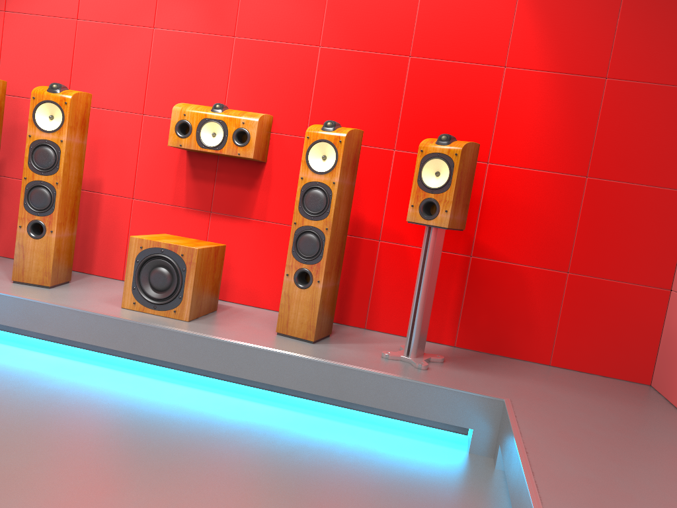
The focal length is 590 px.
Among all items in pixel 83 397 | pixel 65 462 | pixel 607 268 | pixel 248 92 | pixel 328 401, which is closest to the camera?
pixel 65 462

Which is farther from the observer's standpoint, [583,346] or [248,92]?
[248,92]

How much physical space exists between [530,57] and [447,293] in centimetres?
130

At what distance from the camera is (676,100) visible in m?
2.90

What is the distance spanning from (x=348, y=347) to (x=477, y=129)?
4.35 feet

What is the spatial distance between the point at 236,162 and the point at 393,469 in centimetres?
195

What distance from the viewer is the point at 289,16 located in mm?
3245

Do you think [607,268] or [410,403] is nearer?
[410,403]

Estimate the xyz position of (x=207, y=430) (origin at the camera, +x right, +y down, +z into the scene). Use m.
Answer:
(-0.50, 0.67, 2.24)

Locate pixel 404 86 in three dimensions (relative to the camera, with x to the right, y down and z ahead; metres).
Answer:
(0.35, -0.90, 3.15)

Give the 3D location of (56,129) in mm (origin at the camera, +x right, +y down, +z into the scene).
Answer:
(-1425, -626, 2962)

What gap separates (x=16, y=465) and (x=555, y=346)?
2488mm

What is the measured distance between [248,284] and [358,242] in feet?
2.28

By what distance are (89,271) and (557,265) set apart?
272cm

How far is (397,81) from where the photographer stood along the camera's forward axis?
315cm

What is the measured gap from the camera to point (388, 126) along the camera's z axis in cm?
318

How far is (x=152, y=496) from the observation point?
1.73 m

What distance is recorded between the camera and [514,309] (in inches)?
122

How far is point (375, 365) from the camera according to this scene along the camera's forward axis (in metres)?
2.58

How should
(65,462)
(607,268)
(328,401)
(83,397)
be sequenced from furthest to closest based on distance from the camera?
(607,268) → (328,401) → (83,397) → (65,462)

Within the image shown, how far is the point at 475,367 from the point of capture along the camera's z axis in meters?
2.82

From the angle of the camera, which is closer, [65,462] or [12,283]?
[65,462]

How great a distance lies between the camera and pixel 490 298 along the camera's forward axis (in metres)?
3.13
